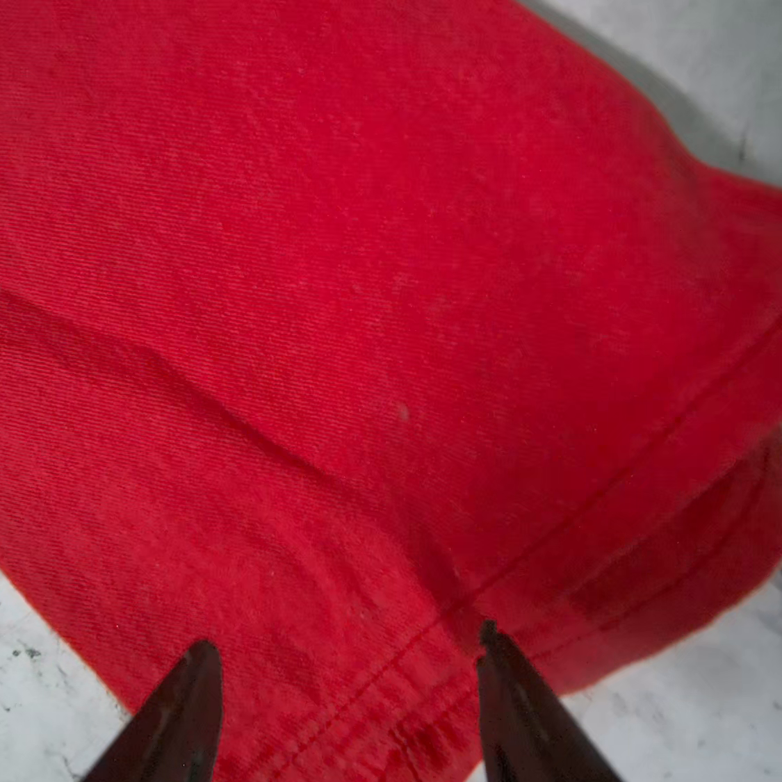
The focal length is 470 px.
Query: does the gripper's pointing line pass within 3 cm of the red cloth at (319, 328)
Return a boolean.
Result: False
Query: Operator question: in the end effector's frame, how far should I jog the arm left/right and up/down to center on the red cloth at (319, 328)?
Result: Left 0.4 in / up 1.8 in
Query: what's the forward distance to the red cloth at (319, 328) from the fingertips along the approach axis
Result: 2.8 in
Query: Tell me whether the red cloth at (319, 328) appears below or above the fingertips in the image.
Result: Above
